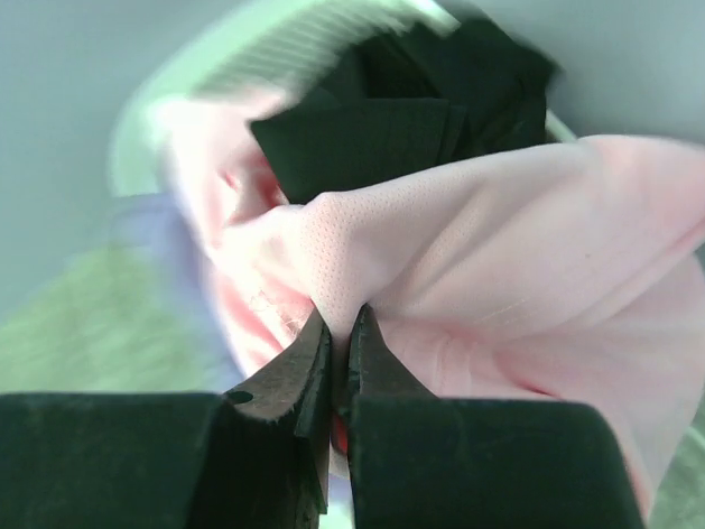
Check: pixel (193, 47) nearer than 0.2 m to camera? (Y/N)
N
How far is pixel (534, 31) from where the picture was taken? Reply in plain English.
The z-distance from the camera to pixel (534, 31) is 0.268 m.
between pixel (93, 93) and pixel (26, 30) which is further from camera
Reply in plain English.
Of the two, pixel (93, 93) and pixel (26, 30), the farther is pixel (93, 93).
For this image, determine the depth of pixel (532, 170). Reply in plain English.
In this image, the depth of pixel (532, 170) is roughly 0.154 m.
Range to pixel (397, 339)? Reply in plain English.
The distance from the camera to pixel (397, 339) is 0.148 m.
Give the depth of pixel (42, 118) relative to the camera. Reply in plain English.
Pixel (42, 118) has a depth from the camera of 0.292 m.
